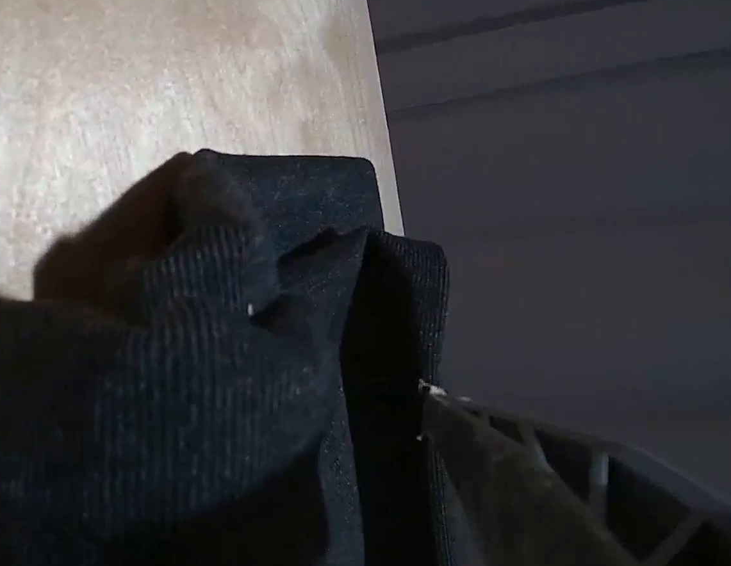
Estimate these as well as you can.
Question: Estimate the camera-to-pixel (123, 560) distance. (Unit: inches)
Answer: 3.4

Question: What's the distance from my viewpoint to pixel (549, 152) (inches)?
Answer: 31.2

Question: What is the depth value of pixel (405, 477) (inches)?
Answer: 8.6

